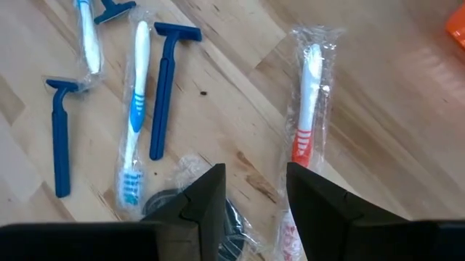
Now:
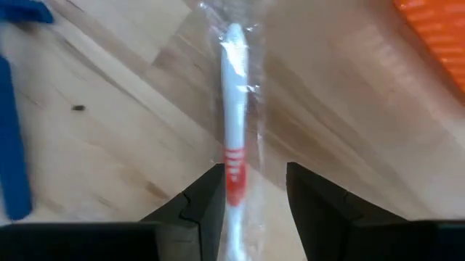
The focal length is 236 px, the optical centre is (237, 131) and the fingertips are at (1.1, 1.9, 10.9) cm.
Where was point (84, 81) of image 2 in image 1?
[210, 76]
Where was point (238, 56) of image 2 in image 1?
[315, 65]
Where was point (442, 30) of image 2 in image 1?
out of view
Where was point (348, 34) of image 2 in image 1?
[405, 54]
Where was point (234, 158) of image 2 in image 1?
[303, 137]
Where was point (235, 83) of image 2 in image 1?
[310, 82]
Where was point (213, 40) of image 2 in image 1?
[299, 55]
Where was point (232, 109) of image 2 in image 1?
[306, 100]
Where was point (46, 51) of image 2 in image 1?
[193, 57]
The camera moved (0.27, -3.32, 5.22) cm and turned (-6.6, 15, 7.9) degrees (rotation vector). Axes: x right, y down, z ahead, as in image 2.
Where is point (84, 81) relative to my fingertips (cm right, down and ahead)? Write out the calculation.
In image 1: (210, 76)
Lens distortion: small
With the camera's turn undone = (210, 76) rotated by (6.6, -15, -7.9) degrees = (131, 50)
Disparity in x = 131 - 84 = 47 px
Pixels from centre = 131 - 237 = -106 px
Depth = (focal length × move right - pixels from centre × move ahead) / disparity = (236 × 0.27 - (-106) × 5.22) / 47 = (63.72 - (-553.32)) / 47 = 617.04 / 47 = 13.1 cm
Right of the camera = (x - centre x) × depth / focal length = (84 - 237) × 13.1 / 236 = -8.5 cm
Down from the camera = (y - centre y) × depth / focal length = (81 - 131) × 13.1 / 236 = -2.8 cm
Offset = (right, down, depth) - fingertips = (-8.5, -2.8, 13.1) - (1.1, 1.9, 10.9) = (-9.6, -4.7, 2.2) cm
Between the fingers? no
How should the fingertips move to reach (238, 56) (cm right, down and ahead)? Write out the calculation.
In image 1: (315, 65)
Lens distortion: small
With the camera's turn undone = (315, 65) rotated by (6.6, -15, -7.9) degrees = (241, 32)
Disparity in y = 32 - 56 = -24 px
Pixels from centre = 32 - 131 = -99 px
Depth = (focal length × move down - pixels from centre × move ahead) / disparity = (236 × (-3.32) - (-99) × 5.22) / (-24) = (-783.52 - (-516.78)) / (-24) = -266.74 / (-24) = 11.1 cm
Right of the camera = (x - centre x) × depth / focal length = (238 - 237) × 11.1 / 236 = 0.0 cm
Down from the camera = (y - centre y) × depth / focal length = (56 - 131) × 11.1 / 236 = -3.5 cm
Offset = (right, down, depth) - fingertips = (0.0, -3.5, 11.1) - (1.1, 1.9, 10.9) = (-1.1, -5.4, 0.2) cm
Between the fingers? no
